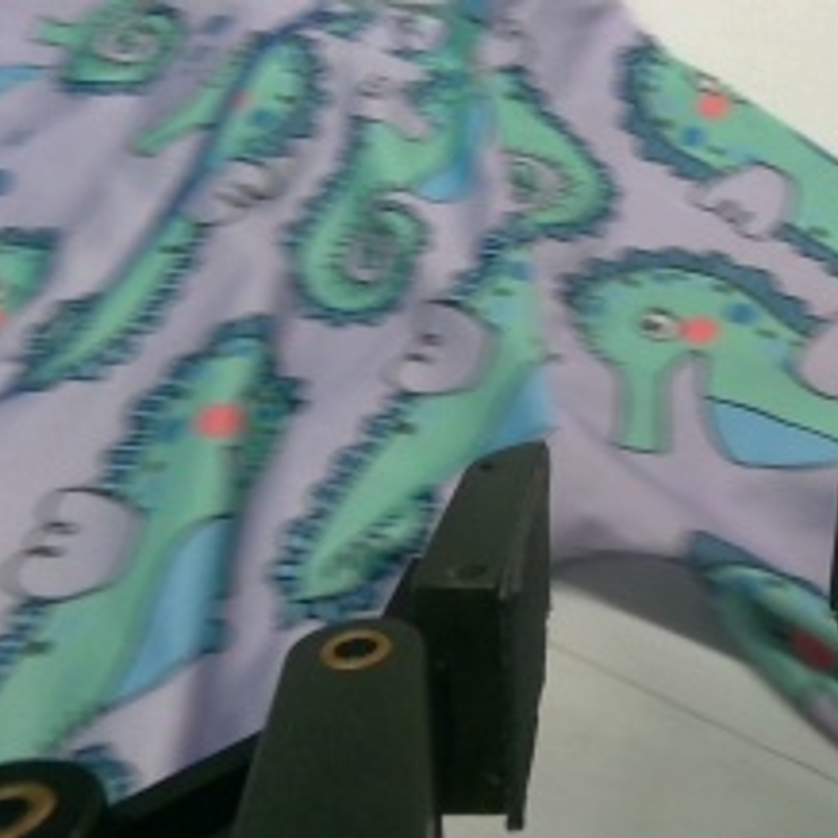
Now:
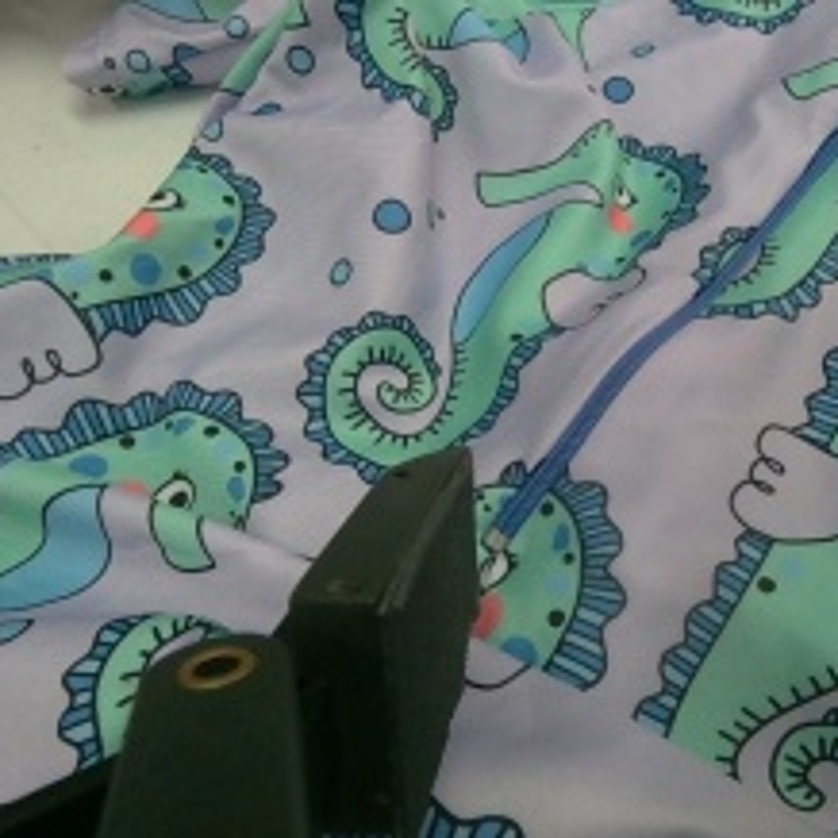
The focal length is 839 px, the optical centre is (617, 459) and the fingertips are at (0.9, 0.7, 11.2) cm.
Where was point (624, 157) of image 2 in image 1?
[1, 250]
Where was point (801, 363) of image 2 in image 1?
[97, 420]
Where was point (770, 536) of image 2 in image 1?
[47, 599]
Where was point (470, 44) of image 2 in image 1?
out of view
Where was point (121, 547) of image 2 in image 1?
out of view
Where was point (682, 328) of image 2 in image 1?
out of view
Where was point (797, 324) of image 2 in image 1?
[102, 382]
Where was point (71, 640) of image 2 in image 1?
out of view
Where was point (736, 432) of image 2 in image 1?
[15, 506]
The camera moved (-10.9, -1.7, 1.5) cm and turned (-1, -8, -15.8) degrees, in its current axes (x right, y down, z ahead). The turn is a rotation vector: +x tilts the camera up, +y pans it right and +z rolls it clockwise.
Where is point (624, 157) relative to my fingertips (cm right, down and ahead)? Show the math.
In image 1: (1, 250)
Lens distortion: small
Without the rotation = (1, 250) rotated by (1, 8, 15.8) degrees = (235, 119)
Disparity in x = 235 - 624 = -389 px
Pixels from centre = 235 - 617 = -382 px
Depth = (focal length * move right - pixels from centre * move ahead) / disparity = (839 * (-10.9) - (-382) * 1.5) / (-389) = (-9145.1 - (-573)) / (-389) = -8572.1 / (-389) = 22.0 cm
Right of the camera = (x - centre x) * depth / focal length = (624 - 617) * 22.0 / 839 = 0.2 cm
Down from the camera = (y - centre y) * depth / focal length = (157 - 459) * 22.0 / 839 = -7.9 cm
From the fingertips = (right, down, depth) - fingertips = (0.2, -7.9, 22.0) - (0.9, 0.7, 11.2) = (-0.7, -8.6, 10.8) cm
Between the fingers? no
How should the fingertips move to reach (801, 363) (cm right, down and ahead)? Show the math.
In image 1: (97, 420)
Lens distortion: small
Without the rotation = (97, 420) rotated by (1, 8, 15.8) degrees = (274, 293)
Disparity in x = 274 - 801 = -527 px
Pixels from centre = 274 - 617 = -343 px
Depth = (focal length * move right - pixels from centre * move ahead) / disparity = (839 * (-10.9) - (-343) * 1.5) / (-527) = (-9145.1 - (-514.5)) / (-527) = -8630.6 / (-527) = 16.4 cm
Right of the camera = (x - centre x) * depth / focal length = (801 - 617) * 16.4 / 839 = 3.6 cm
Down from the camera = (y - centre y) * depth / focal length = (363 - 459) * 16.4 / 839 = -1.9 cm
From the fingertips = (right, down, depth) - fingertips = (3.6, -1.9, 16.4) - (0.9, 0.7, 11.2) = (2.7, -2.6, 5.2) cm
Between the fingers? no
